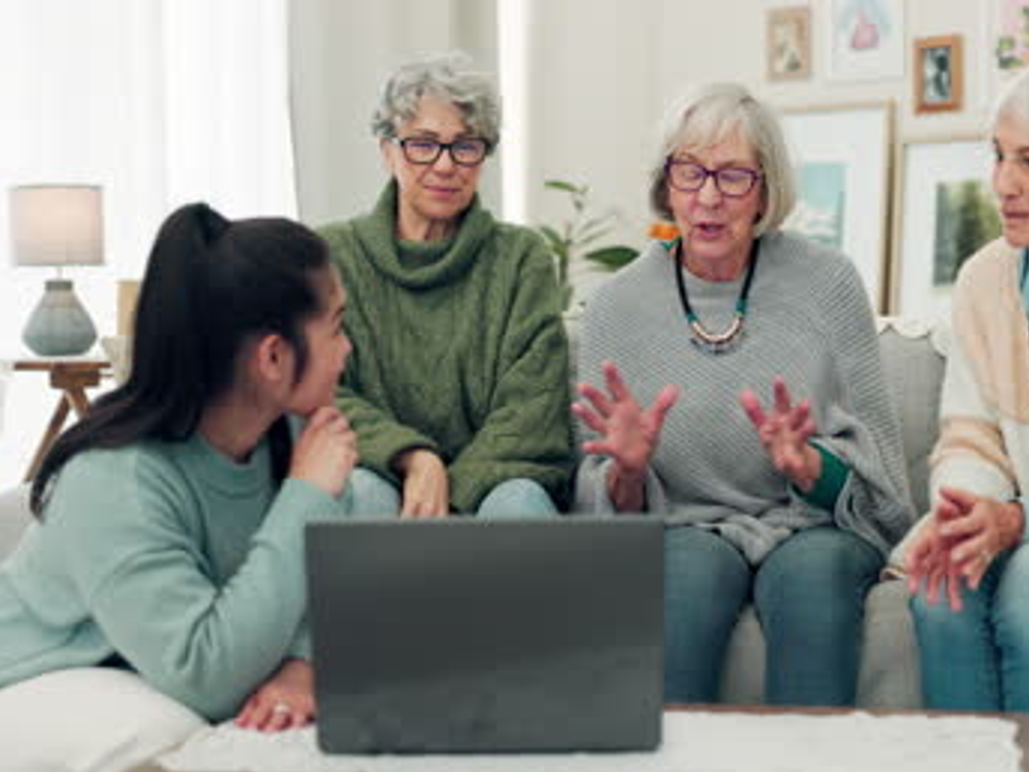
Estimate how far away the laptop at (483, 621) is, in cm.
123.5
